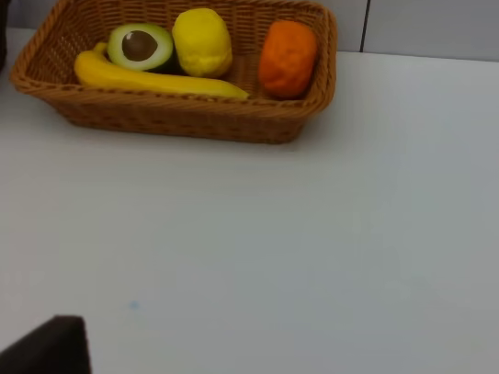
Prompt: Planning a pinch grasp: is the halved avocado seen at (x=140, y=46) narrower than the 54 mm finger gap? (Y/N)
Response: N

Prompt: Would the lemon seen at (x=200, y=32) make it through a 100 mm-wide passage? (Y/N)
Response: Y

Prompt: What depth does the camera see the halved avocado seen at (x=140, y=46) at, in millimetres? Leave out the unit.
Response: 559

